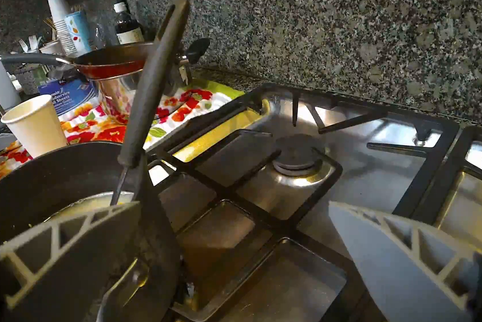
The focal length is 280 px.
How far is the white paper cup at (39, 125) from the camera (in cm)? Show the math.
Physical size ≈ 6.8 cm
Edge pixels: (15, 135), (58, 118)
Size in the image = √((58 - 15)² + (135 - 118)²) = 46 px
Depth = focal length · physical size / size in the image = 280 · 6.8 / 46 = 41.4 cm
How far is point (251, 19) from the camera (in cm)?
53.8
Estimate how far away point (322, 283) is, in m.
0.207
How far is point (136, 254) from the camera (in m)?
0.159
